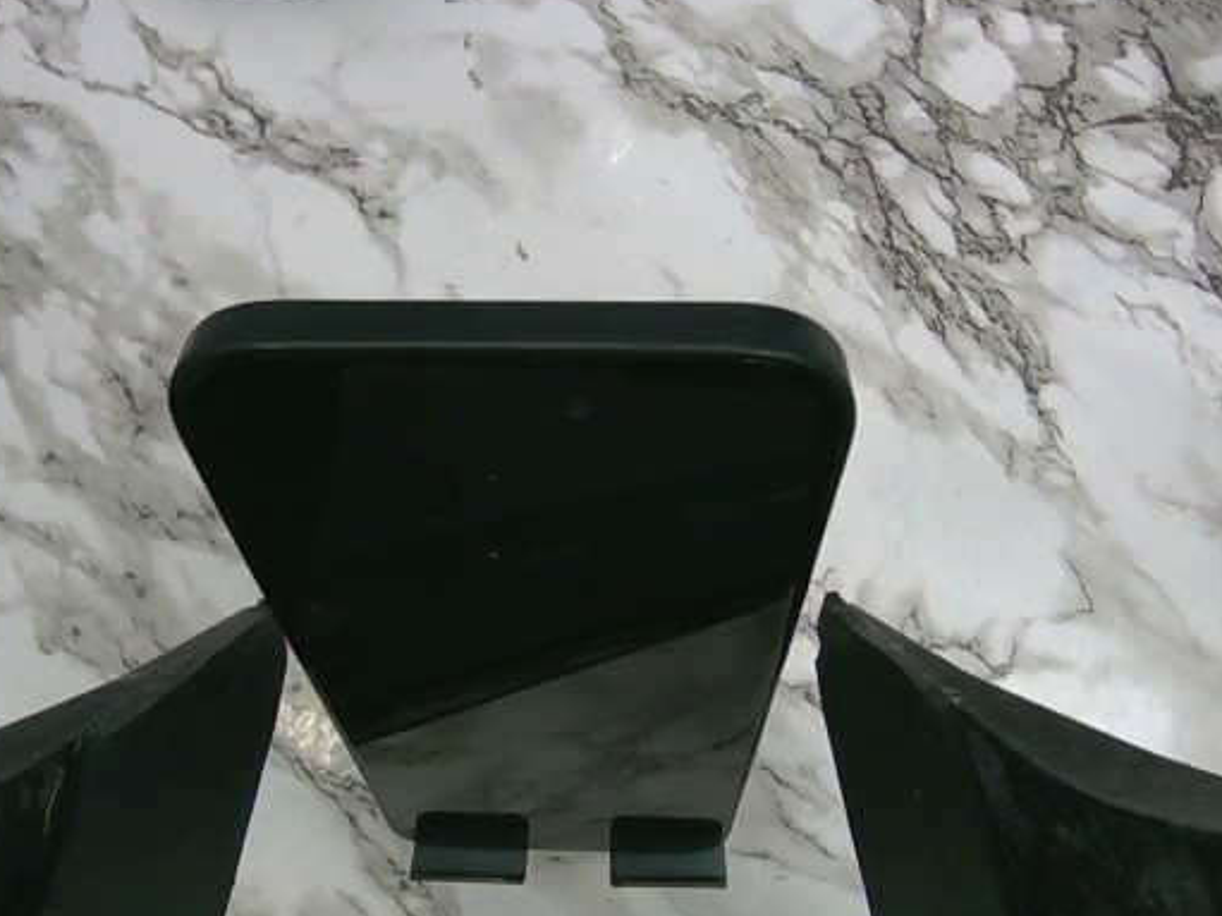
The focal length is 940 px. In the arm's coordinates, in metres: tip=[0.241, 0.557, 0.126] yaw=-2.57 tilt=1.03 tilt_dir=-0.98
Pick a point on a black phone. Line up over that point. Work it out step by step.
Black phone: pixel (527, 524)
Going straight down, the gripper lands at: (546, 631)
Error right in the image ≈ 0.000 m
Error up in the image ≈ 0.012 m
Image right, in the arm's axes = (cos(yaw), sin(yaw)) = (cos(-2.57), sin(-2.57)) = (-0.841, -0.541)
Image up, in the arm's axes = (-sin(yaw), cos(yaw)) = (0.541, -0.841)
Move = error right × image right + error up × image up = 0.000 × (-0.841, -0.541) + 0.012 × (0.541, -0.841) = (0.006, -0.010) m
Target = tip + move = (0.241, 0.557) + (0.006, -0.010) = (0.247, 0.547) m
Distance to move = √(0.006² + (-0.010)²) = 0.012 m
Already lined up (within 0.02 m)? 0.012 < 0.02, so yes
